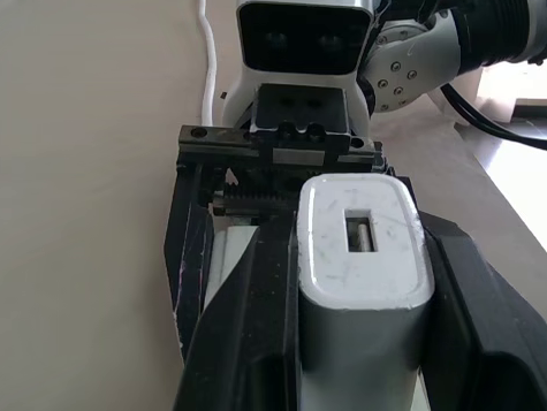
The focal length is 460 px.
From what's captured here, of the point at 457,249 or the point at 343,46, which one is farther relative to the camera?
the point at 343,46

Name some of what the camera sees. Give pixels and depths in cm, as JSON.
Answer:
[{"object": "white charger", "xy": [361, 306], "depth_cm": 6.9}]

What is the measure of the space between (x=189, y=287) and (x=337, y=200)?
6.5 centimetres

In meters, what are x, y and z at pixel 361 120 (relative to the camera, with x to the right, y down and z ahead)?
(0.037, -0.036, 0.188)

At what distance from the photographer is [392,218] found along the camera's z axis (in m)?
0.082

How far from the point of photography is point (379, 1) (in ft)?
0.448

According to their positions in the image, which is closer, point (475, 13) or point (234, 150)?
point (234, 150)

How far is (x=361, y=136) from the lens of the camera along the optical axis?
18.6 cm

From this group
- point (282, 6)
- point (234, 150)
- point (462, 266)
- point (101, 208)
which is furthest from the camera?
point (101, 208)

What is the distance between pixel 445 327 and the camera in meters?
0.068

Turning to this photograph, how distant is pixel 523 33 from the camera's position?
0.768 ft

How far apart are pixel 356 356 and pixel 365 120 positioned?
0.134 metres

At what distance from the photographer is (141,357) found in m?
0.160

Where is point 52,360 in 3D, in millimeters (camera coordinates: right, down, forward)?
(-75, 53, 160)

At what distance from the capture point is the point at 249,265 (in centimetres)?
7.6

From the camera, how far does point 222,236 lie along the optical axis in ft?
0.499

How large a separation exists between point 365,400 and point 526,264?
151 millimetres

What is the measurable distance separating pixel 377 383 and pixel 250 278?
3.0 cm
